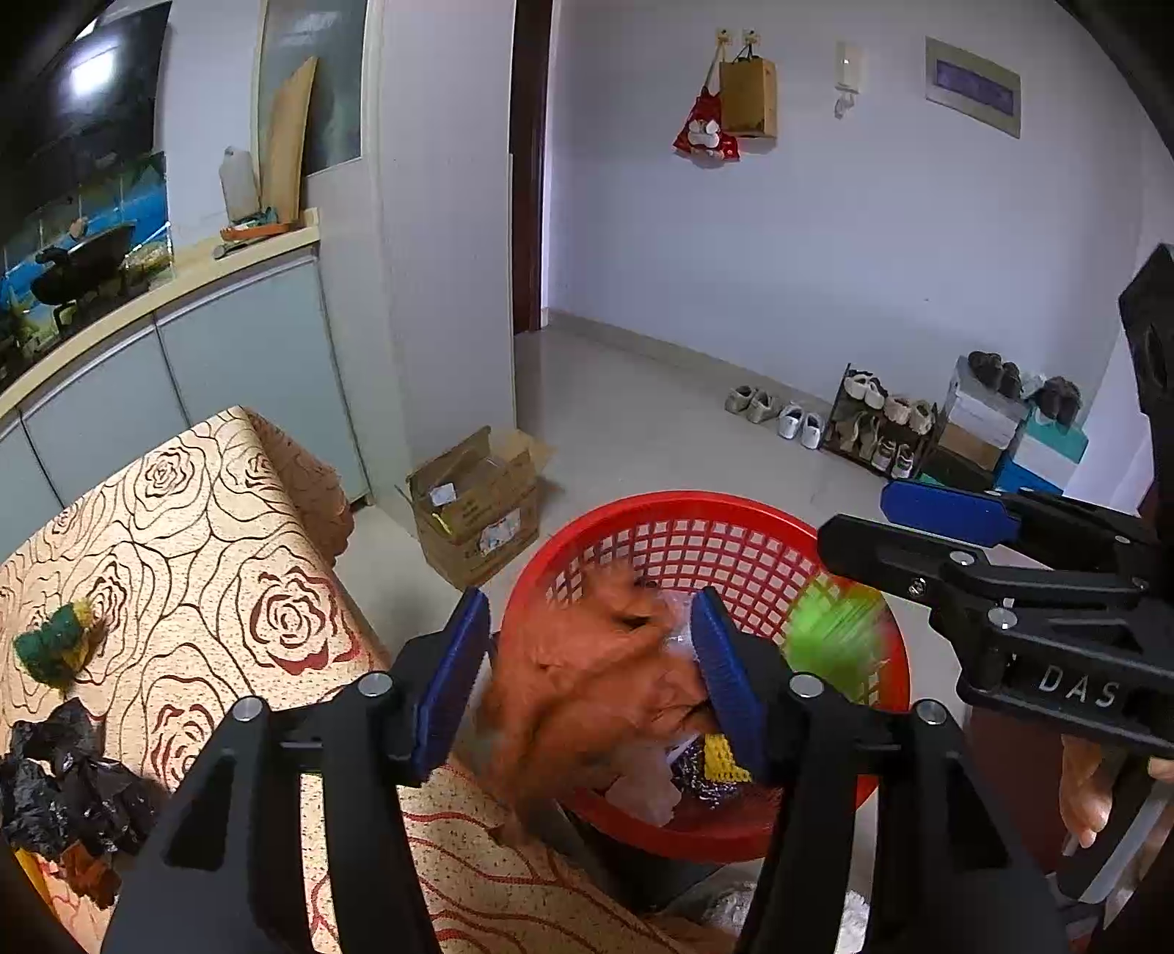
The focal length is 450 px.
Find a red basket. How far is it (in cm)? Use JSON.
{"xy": [705, 507], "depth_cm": 27.0}
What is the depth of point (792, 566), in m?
0.26
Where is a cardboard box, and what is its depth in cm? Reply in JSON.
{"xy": [478, 507], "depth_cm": 91.6}
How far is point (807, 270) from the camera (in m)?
1.43
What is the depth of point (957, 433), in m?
1.19
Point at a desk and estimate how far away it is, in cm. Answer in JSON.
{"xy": [221, 558], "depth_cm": 20.0}
